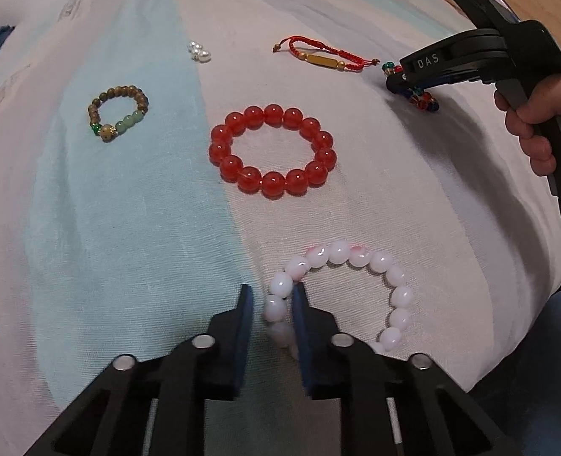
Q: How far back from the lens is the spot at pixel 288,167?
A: Approx. 15.3 cm
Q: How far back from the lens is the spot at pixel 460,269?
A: Approx. 13.8 cm
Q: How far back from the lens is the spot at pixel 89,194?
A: Approx. 13.1 cm
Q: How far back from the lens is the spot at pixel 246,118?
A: Approx. 16.0 cm
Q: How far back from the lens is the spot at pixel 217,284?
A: Approx. 12.0 cm
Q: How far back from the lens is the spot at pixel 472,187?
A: Approx. 17.0 cm
